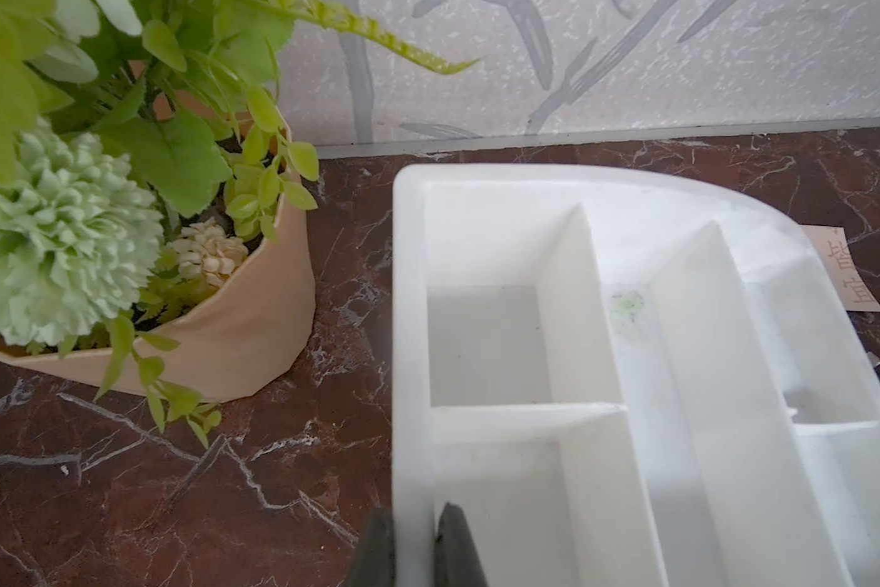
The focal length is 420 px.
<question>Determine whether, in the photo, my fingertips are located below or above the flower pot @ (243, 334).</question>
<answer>below</answer>
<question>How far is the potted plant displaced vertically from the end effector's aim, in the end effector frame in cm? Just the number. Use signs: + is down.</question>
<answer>-6.0</answer>
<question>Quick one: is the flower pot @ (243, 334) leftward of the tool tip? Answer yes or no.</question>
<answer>yes</answer>
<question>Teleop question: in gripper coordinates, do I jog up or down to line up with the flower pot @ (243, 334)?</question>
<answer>down</answer>
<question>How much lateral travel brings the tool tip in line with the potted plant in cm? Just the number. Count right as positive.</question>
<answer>-9.3</answer>
